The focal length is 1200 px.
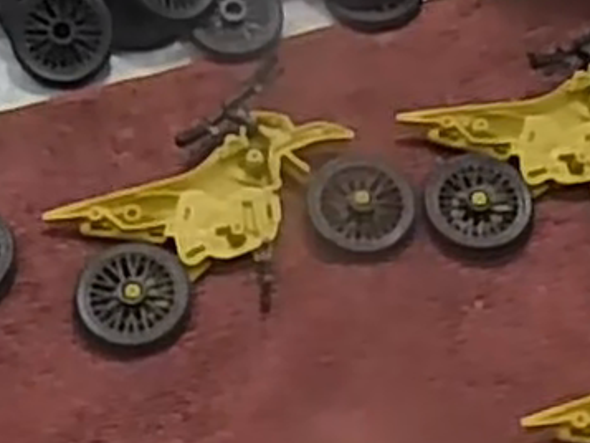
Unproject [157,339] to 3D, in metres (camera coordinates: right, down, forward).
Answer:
(-0.045, 0.039, 0.389)

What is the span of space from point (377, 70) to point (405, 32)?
2.4 centimetres

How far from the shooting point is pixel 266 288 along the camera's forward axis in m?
0.40

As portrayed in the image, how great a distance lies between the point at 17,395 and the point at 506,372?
0.16m

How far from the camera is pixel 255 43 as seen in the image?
0.46 meters

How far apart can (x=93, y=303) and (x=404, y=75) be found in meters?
0.15

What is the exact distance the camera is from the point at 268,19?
0.47 metres

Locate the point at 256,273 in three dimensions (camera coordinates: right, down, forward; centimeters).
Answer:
(-1.3, 1.8, 40.4)

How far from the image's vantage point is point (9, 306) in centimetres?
39.2

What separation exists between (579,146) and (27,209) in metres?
0.20

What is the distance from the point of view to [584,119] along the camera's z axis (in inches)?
17.41

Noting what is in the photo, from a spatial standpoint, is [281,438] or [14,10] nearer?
[281,438]

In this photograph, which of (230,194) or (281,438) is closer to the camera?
(281,438)

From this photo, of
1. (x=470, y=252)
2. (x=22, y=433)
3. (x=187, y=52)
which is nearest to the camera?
(x=22, y=433)

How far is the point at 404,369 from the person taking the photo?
389 mm

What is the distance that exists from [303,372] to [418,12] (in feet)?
0.54

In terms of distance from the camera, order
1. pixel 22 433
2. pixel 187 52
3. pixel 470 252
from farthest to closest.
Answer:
pixel 187 52
pixel 470 252
pixel 22 433

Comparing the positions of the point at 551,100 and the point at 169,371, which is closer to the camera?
the point at 169,371

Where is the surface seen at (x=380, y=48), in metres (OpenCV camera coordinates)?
(0.033, -0.066, 0.462)

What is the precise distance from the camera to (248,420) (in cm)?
37.8

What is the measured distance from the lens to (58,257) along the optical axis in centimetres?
40.1

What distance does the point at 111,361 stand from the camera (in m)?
0.38

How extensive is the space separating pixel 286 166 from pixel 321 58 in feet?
0.19
